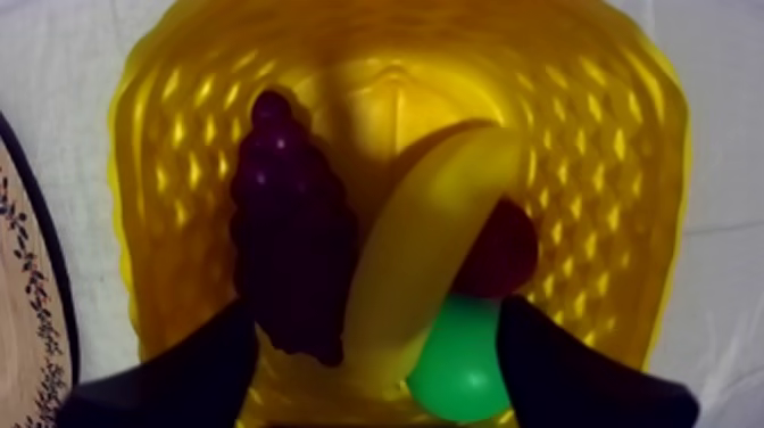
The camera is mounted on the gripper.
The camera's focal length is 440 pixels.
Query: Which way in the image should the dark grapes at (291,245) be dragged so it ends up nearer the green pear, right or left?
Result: Right.
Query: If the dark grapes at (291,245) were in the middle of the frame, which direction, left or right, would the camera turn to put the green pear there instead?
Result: Right.
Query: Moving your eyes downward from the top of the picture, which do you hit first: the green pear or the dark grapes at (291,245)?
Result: The dark grapes.
